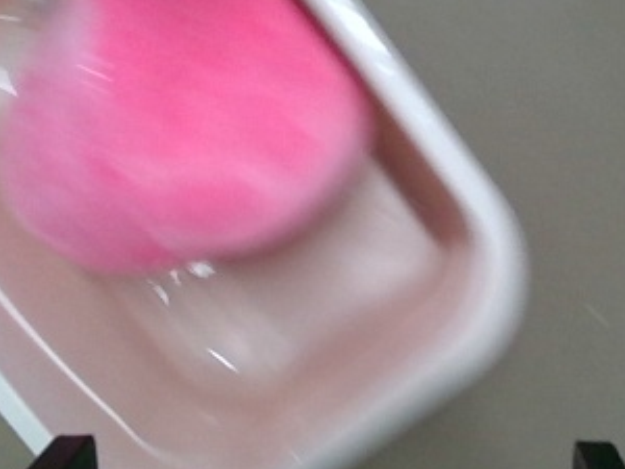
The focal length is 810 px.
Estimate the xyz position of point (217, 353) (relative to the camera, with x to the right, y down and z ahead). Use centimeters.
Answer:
(-5.5, 7.0, 49.5)

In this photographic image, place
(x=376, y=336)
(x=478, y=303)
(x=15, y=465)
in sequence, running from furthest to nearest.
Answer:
(x=15, y=465)
(x=376, y=336)
(x=478, y=303)

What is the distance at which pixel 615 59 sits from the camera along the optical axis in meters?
0.454

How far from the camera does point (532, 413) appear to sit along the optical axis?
0.498 m

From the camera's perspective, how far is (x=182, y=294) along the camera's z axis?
0.492 metres

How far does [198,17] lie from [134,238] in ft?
0.352

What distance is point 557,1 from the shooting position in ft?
1.484

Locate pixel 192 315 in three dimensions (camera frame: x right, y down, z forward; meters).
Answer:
(-0.070, 0.047, 0.494)

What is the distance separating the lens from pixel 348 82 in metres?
0.383

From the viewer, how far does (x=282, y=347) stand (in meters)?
0.490

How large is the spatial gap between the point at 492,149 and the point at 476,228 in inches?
5.43

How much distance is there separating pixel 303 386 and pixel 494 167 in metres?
0.170

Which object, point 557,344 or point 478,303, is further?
point 557,344

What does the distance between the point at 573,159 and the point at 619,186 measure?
0.032 m

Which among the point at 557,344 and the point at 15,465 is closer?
the point at 557,344

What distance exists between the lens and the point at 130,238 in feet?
1.282

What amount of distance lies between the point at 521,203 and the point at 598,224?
48 mm

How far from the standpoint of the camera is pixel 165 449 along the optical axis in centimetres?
43.9

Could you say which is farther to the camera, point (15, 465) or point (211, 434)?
point (15, 465)

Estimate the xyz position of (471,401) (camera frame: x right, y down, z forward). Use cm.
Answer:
(9.9, 10.3, 50.1)

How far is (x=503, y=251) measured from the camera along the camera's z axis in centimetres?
34.5

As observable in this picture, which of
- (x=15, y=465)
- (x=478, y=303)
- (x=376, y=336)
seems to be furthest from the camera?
(x=15, y=465)

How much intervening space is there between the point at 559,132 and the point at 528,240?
6.8 cm
